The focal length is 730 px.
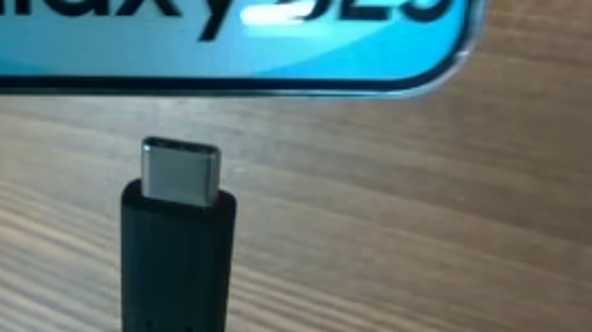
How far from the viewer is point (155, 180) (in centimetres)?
8.5

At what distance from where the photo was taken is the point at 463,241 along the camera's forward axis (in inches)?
11.99

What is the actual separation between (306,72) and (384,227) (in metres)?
0.24

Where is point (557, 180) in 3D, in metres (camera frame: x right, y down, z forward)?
(0.097, 0.005, 0.296)

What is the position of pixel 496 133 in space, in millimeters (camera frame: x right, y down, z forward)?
(77, -13, 304)

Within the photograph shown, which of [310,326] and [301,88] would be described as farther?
[310,326]

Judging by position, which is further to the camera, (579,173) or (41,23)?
(579,173)

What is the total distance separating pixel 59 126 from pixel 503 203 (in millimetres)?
216

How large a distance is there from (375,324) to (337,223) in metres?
0.04

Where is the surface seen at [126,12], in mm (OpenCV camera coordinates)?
(-17, -15, 71)

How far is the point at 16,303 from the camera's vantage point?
36.7cm

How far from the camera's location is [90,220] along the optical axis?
0.36m

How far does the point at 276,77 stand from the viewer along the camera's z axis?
77mm

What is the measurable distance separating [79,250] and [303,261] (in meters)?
0.12

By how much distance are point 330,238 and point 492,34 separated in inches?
4.18

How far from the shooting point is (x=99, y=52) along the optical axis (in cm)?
7.2

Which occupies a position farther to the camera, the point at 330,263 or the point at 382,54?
the point at 330,263

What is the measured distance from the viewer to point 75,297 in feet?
1.17

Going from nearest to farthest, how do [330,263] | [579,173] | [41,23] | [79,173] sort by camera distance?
[41,23] → [579,173] → [330,263] → [79,173]

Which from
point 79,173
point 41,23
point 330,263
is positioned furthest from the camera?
point 79,173

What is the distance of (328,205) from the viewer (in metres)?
0.32

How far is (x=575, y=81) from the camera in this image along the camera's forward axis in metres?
0.30
